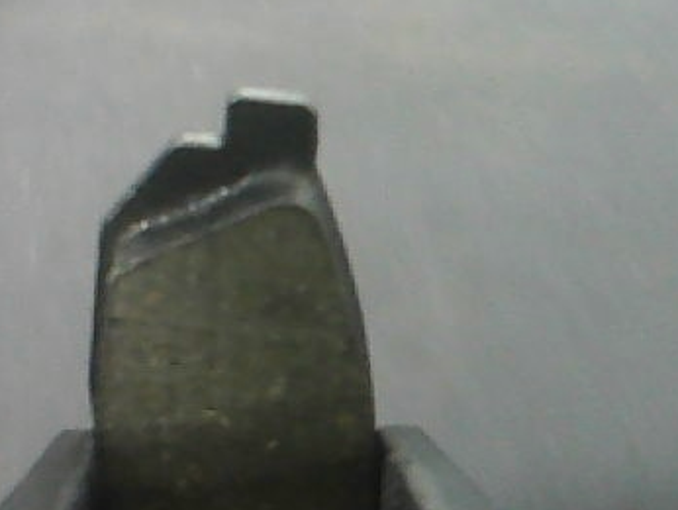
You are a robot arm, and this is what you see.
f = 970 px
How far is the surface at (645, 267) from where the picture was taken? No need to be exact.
approximately 0.46m

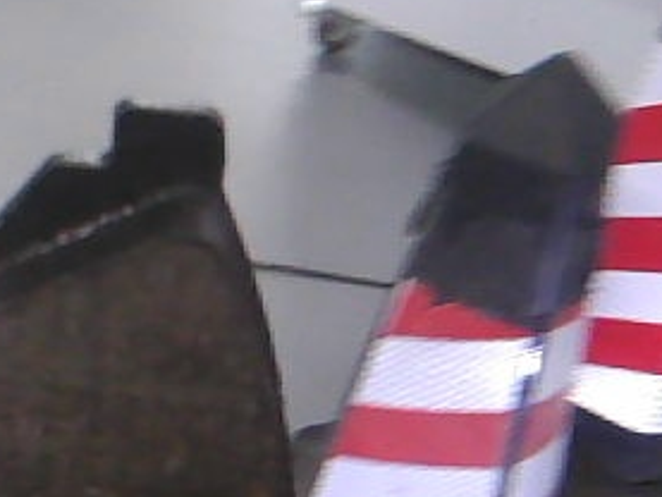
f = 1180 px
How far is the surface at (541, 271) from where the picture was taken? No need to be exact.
approximately 0.86m

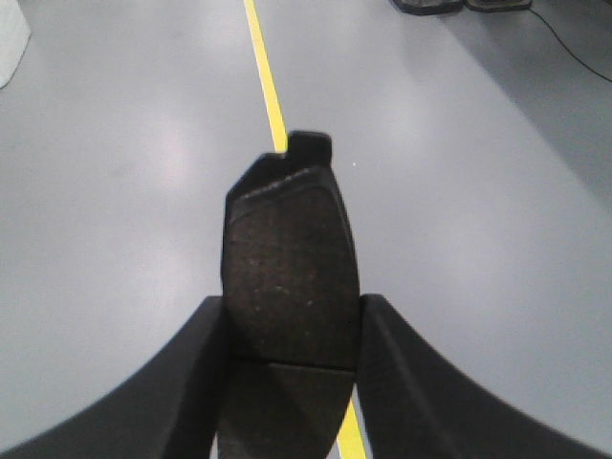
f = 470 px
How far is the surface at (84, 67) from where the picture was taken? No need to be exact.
approximately 2.25m

